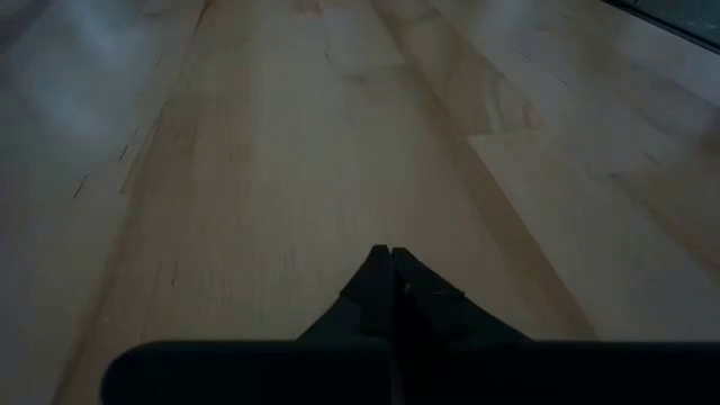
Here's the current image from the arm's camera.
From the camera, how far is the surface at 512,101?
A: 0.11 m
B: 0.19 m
B
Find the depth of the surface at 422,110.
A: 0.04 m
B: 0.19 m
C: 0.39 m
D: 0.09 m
B
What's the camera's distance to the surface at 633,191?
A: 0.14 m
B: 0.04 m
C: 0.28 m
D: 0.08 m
A
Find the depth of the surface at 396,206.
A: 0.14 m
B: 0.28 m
A
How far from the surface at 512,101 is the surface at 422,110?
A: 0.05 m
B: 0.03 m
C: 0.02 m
A
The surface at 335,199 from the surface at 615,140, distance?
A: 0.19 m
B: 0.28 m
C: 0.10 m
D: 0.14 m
D
